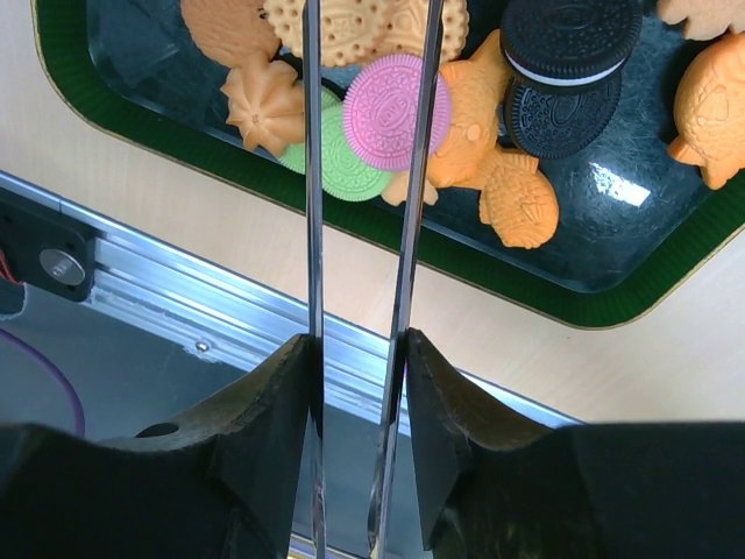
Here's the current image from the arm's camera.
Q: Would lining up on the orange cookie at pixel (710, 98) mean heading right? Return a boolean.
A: True
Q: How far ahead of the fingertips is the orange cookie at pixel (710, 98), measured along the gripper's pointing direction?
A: 7.9 centimetres
